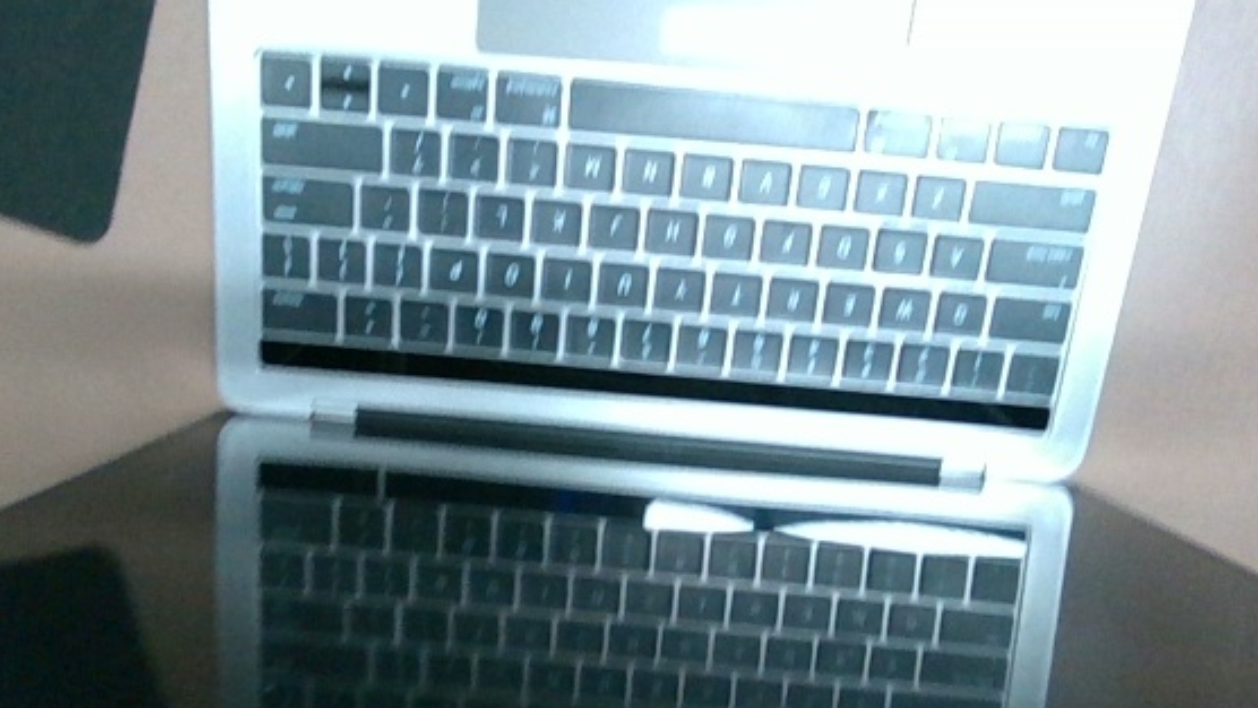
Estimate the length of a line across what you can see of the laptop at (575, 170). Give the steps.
Physical size: about 30.2 cm
Endpoints: (216, 170), (1150, 170)
Size in the image = 1150 - 216 = 934 px
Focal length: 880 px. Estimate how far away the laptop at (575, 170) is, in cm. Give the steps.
Depth = focal length * physical size / size in the image = 880 * 30.2 / 934 = 28.5 cm
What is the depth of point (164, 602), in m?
0.176
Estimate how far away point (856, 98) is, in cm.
27.5
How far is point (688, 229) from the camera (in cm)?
28.7
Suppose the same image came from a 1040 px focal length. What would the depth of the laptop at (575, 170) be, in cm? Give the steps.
Depth = focal length * physical size / size in the image = 1040 * 30.2 / 934 = 33.6 cm
